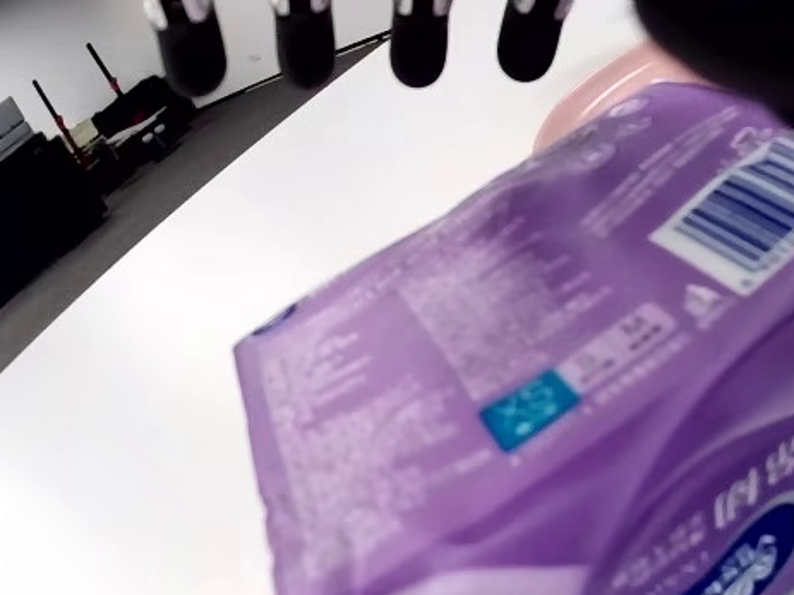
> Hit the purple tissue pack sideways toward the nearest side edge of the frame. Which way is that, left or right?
right
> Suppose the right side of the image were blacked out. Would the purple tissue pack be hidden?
yes
